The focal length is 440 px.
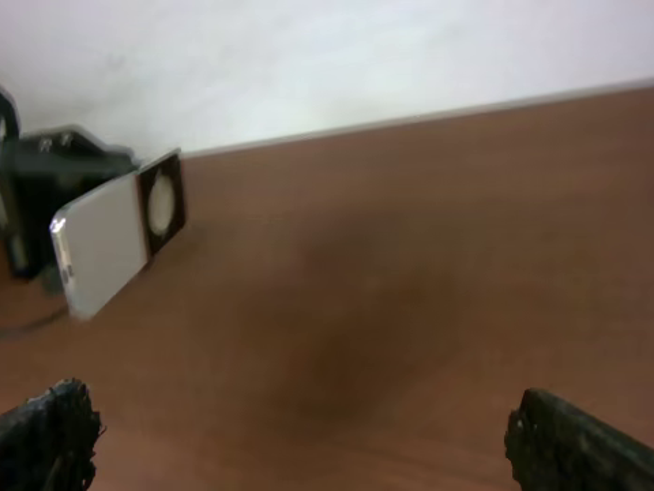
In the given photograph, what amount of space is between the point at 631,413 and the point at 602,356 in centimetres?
4.0

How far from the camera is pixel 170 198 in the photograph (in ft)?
1.151

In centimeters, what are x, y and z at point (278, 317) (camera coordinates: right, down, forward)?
(-4.9, 7.1, 43.9)

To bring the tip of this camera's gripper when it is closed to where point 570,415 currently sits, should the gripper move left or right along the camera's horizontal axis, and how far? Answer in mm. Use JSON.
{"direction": "right", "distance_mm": 47}

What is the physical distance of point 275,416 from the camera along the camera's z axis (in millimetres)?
372

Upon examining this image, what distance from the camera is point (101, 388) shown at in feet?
1.524

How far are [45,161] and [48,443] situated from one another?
0.271m

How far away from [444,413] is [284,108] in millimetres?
441

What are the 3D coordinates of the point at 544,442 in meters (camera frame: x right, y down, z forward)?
(0.041, 0.038, 0.086)

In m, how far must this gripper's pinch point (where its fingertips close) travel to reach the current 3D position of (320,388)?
0.292

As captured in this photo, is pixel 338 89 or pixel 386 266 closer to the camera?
pixel 386 266

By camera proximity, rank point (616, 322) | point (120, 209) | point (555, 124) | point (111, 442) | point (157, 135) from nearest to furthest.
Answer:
point (120, 209) < point (616, 322) < point (111, 442) < point (555, 124) < point (157, 135)

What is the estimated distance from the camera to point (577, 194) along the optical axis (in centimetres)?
40.7

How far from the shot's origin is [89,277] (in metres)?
0.261

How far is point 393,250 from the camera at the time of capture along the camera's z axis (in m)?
0.442

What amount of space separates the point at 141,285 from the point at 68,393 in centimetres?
50.5

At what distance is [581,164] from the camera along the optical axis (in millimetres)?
428

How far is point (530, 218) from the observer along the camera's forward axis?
0.408 meters

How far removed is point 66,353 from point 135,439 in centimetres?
18.6

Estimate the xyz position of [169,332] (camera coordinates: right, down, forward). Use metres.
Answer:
(-0.174, 0.096, 0.482)

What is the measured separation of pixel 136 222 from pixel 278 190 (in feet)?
0.928

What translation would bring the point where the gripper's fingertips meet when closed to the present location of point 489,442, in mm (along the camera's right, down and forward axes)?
(115, 99, 210)

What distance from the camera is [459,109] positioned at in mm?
540

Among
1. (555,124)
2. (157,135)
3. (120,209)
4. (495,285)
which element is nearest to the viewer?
(120,209)

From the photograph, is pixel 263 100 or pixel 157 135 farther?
pixel 157 135

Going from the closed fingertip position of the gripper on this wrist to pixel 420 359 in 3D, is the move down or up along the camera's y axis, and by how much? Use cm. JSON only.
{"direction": "down", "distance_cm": 5.7}

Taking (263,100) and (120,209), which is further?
(263,100)
